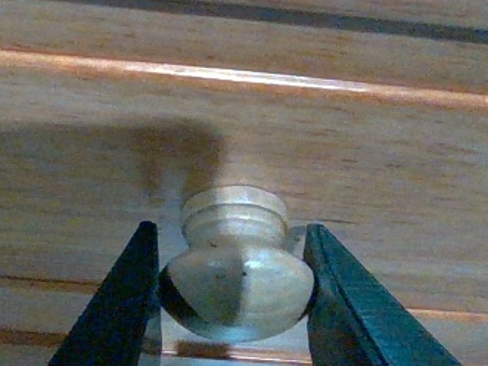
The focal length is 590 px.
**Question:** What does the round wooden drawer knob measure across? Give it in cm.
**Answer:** 2.0 centimetres.

